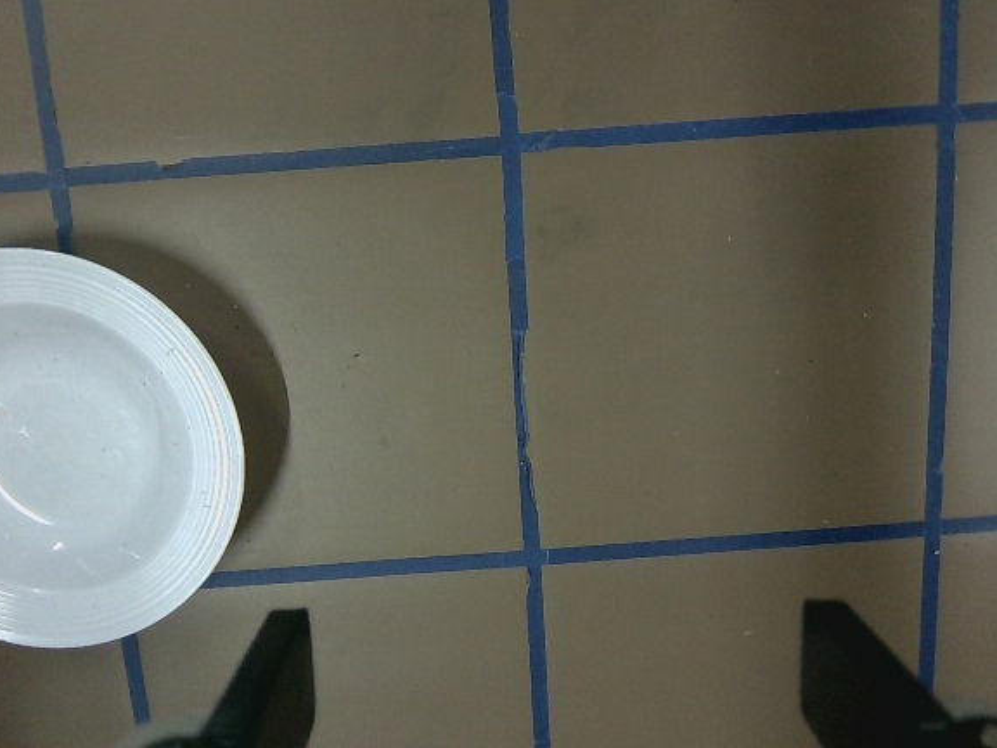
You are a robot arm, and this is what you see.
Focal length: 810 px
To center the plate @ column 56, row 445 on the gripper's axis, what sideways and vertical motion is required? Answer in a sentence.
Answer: It's 10.2 in left and 1.5 in down in the gripper's frame.
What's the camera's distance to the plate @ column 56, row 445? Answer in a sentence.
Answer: I'd estimate 17.9 in.
